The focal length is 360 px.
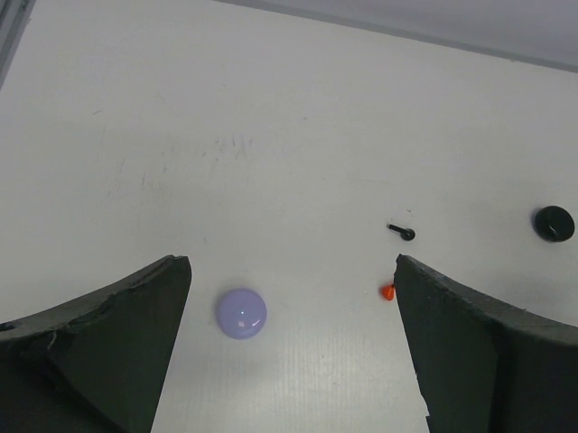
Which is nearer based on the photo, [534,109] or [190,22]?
[190,22]

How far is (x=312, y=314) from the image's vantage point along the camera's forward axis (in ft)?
1.223

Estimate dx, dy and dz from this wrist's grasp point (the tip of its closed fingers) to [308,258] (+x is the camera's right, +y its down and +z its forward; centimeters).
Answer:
(2.1, 2.4, 24.4)

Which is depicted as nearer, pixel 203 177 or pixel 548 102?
pixel 203 177

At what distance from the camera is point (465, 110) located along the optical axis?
0.515m

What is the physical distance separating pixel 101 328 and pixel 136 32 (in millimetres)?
480

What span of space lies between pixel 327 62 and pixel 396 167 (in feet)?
0.587

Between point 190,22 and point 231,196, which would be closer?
point 231,196

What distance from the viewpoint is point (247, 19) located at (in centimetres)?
49.5

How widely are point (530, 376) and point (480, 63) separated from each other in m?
0.622

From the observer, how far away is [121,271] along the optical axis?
351 mm

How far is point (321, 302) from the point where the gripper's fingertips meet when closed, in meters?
0.242

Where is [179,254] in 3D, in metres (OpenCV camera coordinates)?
(-0.114, 0.036, 0.367)

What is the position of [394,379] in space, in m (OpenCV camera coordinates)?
(0.109, 0.166, 0.367)

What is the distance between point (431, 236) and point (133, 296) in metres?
0.397

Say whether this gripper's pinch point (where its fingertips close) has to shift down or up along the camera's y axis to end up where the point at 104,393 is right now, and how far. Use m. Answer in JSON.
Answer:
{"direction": "down", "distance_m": 0.024}

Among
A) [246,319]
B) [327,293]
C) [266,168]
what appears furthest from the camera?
[266,168]

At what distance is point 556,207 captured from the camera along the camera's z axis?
0.462 meters

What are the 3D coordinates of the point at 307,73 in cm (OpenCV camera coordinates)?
(2.5, -20.0, 48.2)

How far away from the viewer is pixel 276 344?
0.356m

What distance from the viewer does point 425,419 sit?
0.358m

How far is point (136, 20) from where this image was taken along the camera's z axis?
459mm

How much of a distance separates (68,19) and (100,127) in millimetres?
165

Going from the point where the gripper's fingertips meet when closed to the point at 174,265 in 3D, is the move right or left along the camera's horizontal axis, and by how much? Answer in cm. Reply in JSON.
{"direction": "left", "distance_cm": 4.3}

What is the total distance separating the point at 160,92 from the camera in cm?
42.9

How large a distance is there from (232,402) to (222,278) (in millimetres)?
119

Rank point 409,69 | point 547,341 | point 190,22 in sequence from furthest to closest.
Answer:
point 409,69
point 190,22
point 547,341
